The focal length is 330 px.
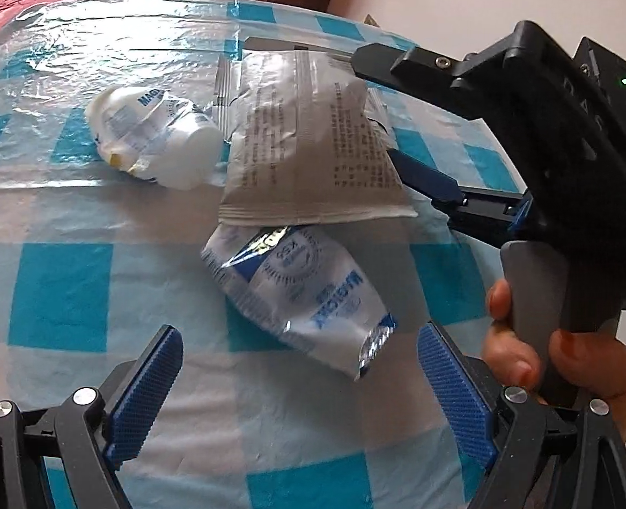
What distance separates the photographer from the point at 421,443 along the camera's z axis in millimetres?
145

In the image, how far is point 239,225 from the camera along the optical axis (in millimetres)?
148

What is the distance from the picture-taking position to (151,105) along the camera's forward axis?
164 mm

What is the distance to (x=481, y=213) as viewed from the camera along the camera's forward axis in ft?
0.572

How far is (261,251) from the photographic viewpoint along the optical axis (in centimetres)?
14.4

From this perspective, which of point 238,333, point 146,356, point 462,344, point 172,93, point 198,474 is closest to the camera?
point 146,356

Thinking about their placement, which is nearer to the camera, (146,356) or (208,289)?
(146,356)

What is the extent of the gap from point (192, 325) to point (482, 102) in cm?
14.6

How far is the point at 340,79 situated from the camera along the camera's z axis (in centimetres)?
16.9

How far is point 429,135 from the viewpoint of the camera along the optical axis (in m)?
0.274

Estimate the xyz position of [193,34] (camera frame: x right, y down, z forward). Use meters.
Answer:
(-0.114, -0.211, 0.251)

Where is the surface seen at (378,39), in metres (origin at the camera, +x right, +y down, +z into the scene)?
(0.090, -0.281, 0.361)

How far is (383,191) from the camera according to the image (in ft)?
0.532

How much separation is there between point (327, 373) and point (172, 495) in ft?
0.302

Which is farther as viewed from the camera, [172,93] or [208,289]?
[172,93]

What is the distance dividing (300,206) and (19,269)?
0.152 meters

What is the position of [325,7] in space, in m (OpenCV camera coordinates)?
(0.078, -1.220, 1.303)

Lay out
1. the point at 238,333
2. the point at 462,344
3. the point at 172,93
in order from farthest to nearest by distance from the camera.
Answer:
the point at 172,93, the point at 462,344, the point at 238,333

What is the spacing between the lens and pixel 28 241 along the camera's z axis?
0.126m

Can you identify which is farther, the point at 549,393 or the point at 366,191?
the point at 366,191

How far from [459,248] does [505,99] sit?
0.150 metres

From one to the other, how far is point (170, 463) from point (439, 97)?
17.7 centimetres

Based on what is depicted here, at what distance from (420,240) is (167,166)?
0.522 feet
